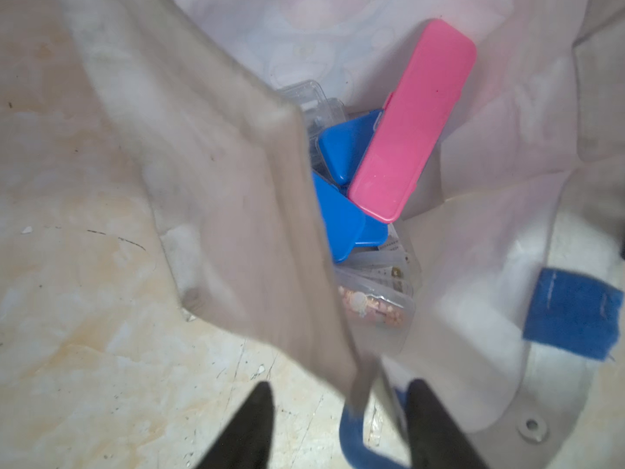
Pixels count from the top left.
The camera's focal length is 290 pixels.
Q1. Which is farther from the spot the photo was taken from, the pink case or the spot at x=179, y=339? Don't guess: give null if it isn't shown.
A1. The spot at x=179, y=339

Q2. Say the depth of the spot at x=409, y=431.
A2. 78 mm

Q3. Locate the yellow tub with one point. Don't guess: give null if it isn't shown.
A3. null

